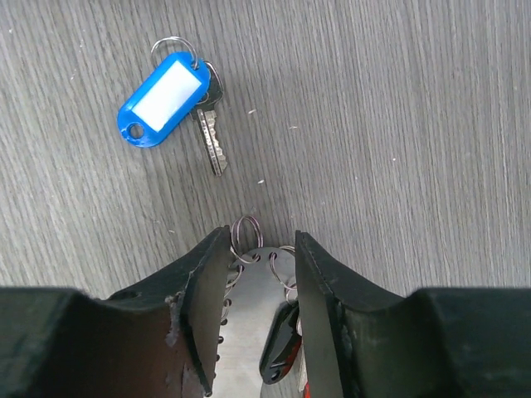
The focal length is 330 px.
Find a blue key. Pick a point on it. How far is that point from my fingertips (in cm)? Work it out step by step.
Where the fingertips would meet: pixel (260, 237), depth: about 14.9 cm
Blue key: pixel (176, 86), depth: about 14.2 cm
Forward = object depth - fingertip depth = 14.2 - 14.9 = -0.7 cm
Right of the fingertips: about -3.7 cm
Down from the fingertips: about -6.7 cm
Total distance = sqrt(forward^2 + right^2 + down^2) = sqrt((-0.7)^2 + (-3.7)^2 + (-6.7)^2) = 7.7 cm
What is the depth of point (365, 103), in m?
0.173
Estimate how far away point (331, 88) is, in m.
0.167
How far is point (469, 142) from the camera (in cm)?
19.5
